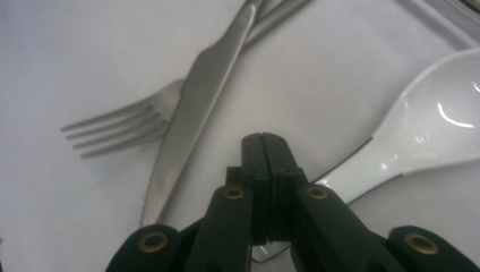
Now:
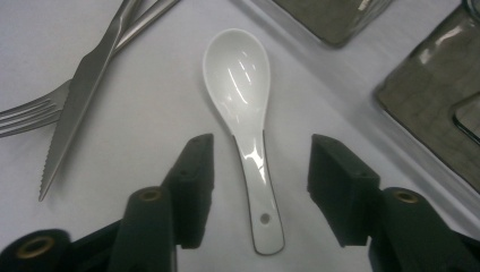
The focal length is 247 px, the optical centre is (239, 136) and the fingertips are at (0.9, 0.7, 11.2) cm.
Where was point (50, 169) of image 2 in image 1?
[153, 202]
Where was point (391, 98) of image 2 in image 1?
out of view
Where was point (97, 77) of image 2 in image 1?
[222, 82]
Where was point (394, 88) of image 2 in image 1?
out of view
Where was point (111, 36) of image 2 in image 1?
[239, 28]
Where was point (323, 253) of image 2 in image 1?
out of view
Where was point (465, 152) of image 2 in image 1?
out of view
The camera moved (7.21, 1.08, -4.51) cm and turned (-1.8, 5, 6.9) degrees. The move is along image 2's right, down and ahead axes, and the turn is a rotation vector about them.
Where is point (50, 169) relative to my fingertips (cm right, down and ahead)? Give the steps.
Match in image 1: (153, 202)
Lens distortion: small
Without the rotation = (153, 202) rotated by (1.8, -5, -6.9) degrees = (137, 207)
Shift in x = 137 − 50 = 87 px
Pixels from centre = 137 − 239 = -102 px
Depth = (focal length × move right − pixels from centre × move ahead) / shift = (247 × 7.21 − (-102) × (-4.51)) / 87 = (1780.87 − 460.02) / 87 = 1320.85 / 87 = 15.2 cm
Right of the camera ≈ -11.8 cm
Down from the camera ≈ 2.1 cm
From the fingertips = (right, down, depth) − fingertips = (-11.8, 2.1, 15.2) − (0.9, 0.7, 11.2) = (-12.7, 1.4, 4.0) cm
If I closed now, would that point be between the fingertips? no
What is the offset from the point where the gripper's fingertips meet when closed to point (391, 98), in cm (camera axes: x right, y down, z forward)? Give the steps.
Match in image 1: out of view, so can't triangulate
Depth ≈ 15.0 cm
Right of the camera = (x − centre x) × depth / focal length = (391 − 239) × 15.0 / 247 = 9.2 cm
Down from the camera = (y − centre y) × depth / focal length = (98 − 136) × 15.0 / 247 = -2.3 cm
From the fingertips = (right, down, depth) − fingertips = (9.2, -2.3, 15.0) − (0.9, 0.7, 11.2) = (8.3, -3.0, 3.8) cm
If I closed now, would that point be between the fingertips? no
